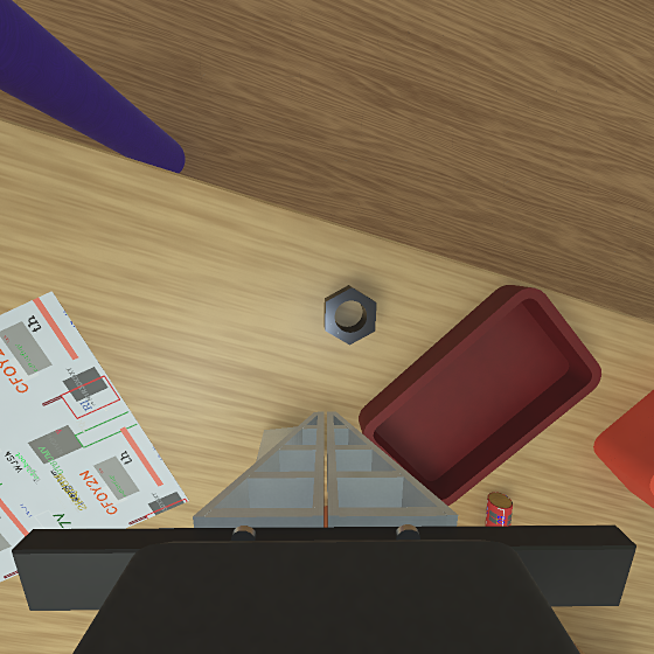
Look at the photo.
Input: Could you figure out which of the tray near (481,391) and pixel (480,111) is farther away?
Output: pixel (480,111)
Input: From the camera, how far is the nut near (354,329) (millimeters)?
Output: 249 mm
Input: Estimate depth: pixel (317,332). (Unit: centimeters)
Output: 26.2 cm
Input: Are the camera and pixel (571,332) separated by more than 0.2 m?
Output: yes
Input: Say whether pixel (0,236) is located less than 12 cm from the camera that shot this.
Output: no
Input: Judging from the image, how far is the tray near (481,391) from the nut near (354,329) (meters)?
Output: 0.131 m
